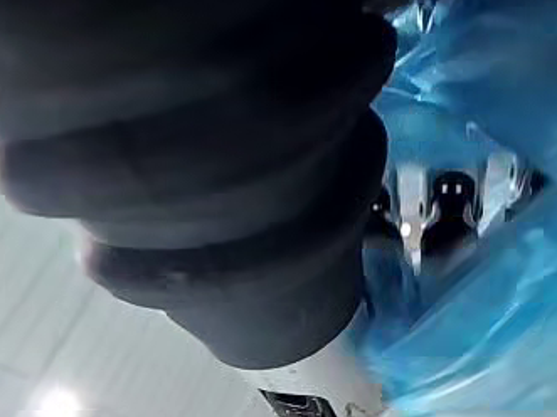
The distance from the camera to pixel <509, 150> is 10.3 centimetres.
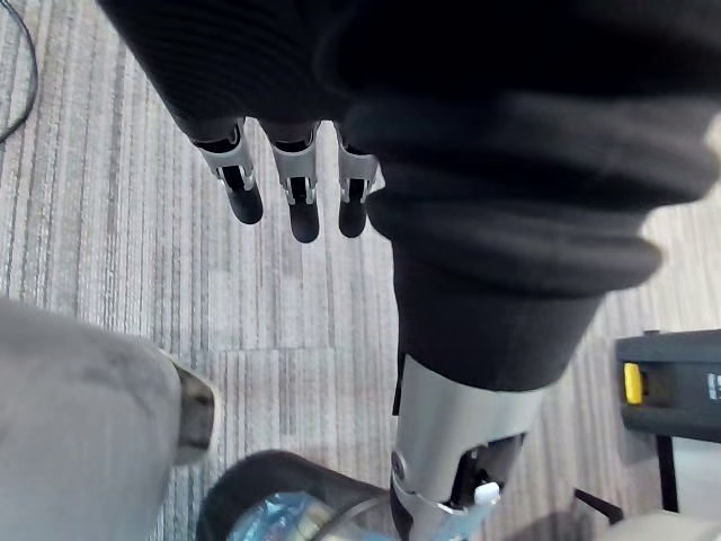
The distance from the camera to pixel <509, 317> is 6.3 centimetres.
